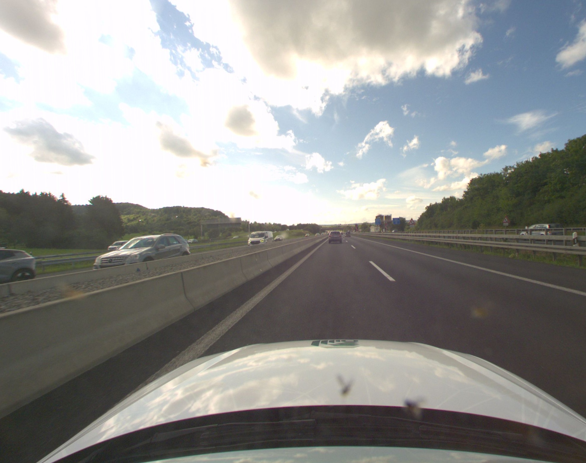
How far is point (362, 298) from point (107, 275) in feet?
20.3

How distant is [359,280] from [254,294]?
3336 millimetres

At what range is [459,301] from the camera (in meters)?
5.69

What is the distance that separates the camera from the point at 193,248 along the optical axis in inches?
646

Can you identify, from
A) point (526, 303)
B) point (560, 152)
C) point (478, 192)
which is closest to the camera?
point (526, 303)

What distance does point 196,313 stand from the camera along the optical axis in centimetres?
586

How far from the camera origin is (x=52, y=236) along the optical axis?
89.6 meters

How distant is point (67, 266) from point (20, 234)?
9679 cm

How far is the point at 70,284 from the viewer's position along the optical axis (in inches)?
261

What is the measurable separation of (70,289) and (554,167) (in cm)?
5833

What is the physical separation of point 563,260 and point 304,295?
1384cm

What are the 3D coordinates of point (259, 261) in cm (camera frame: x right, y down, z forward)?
(-123, 116, 1155)

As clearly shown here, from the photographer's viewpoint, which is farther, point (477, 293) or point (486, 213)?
point (486, 213)

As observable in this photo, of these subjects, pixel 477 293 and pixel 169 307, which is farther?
pixel 477 293

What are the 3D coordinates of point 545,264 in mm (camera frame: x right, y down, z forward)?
(10192, 1336, 10293)

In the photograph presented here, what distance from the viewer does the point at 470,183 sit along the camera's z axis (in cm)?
7020

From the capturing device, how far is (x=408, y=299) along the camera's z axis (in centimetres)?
602

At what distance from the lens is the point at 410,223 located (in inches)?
1716

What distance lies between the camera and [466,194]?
72.1 m

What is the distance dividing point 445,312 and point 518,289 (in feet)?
10.2

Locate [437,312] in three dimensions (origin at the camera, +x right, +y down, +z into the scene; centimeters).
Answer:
(269, 147, 500)

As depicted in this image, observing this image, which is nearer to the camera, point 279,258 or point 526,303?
point 526,303

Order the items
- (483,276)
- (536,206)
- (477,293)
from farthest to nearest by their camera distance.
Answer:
(536,206) > (483,276) > (477,293)
